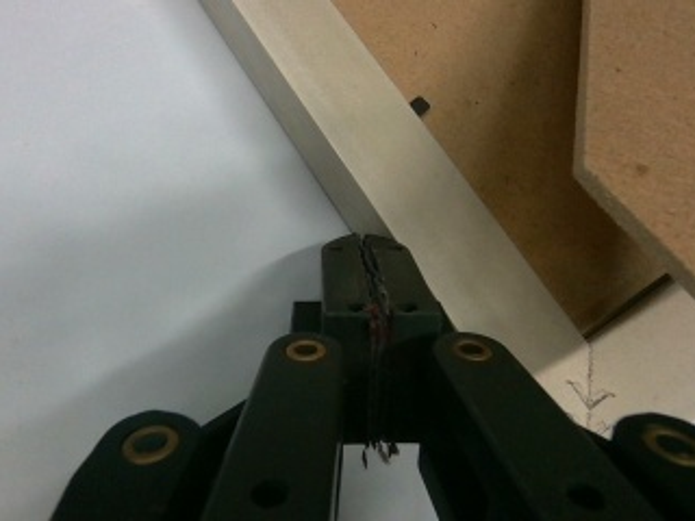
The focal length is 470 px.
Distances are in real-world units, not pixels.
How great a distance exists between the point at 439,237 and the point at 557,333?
0.034 m

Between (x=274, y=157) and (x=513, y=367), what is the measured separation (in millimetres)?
83

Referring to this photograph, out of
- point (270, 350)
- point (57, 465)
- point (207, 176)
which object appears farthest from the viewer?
point (207, 176)

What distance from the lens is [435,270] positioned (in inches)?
4.15

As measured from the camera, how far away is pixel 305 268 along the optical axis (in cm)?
11.3

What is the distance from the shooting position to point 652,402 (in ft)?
0.341

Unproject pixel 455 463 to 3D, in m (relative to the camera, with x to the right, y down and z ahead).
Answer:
(0.016, 0.030, 0.070)

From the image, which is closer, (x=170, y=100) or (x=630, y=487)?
(x=630, y=487)

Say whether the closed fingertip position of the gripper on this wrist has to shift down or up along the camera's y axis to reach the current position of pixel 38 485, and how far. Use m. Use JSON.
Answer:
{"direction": "down", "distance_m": 0.039}

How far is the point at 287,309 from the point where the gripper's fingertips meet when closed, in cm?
1.7

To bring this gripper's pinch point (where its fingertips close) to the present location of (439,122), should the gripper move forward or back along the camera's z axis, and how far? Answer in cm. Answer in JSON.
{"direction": "forward", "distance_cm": 2.7}

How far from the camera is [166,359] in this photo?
0.105 metres

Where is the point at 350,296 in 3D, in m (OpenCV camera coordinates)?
(0.000, 0.006, 0.084)

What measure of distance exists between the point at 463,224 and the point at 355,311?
1.89 inches

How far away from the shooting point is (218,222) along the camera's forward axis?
0.386ft

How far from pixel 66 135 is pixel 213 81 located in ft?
0.138

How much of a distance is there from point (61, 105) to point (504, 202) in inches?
4.84

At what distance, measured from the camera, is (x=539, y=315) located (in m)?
0.111

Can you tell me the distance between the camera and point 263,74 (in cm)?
11.7

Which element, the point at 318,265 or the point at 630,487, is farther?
the point at 318,265

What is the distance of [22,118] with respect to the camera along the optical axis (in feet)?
0.384

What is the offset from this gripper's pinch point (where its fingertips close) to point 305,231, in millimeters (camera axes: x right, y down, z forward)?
(-13, -15, 5)

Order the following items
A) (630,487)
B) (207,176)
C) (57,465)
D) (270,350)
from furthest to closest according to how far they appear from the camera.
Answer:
1. (207,176)
2. (57,465)
3. (270,350)
4. (630,487)

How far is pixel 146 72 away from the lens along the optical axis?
0.128m

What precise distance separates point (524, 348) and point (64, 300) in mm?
104

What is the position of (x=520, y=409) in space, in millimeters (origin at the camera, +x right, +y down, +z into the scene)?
(22, 19, 63)
